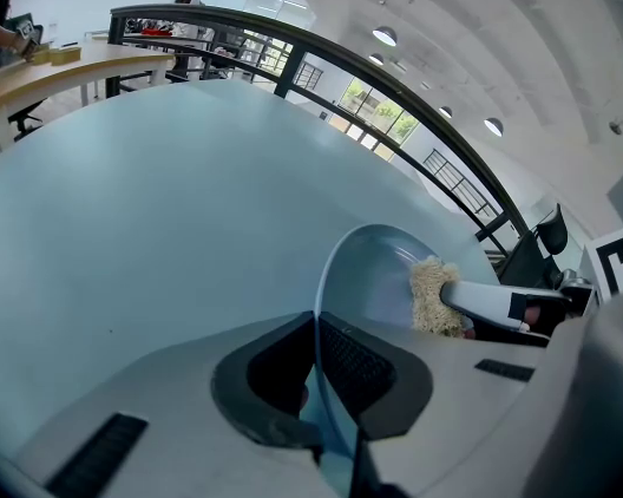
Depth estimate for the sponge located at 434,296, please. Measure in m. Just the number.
0.160

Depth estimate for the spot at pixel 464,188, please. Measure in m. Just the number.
3.616

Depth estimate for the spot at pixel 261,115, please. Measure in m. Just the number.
0.300

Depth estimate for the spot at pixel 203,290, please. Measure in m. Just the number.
0.108

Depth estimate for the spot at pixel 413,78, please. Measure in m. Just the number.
3.372

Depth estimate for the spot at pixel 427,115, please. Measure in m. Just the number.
0.512

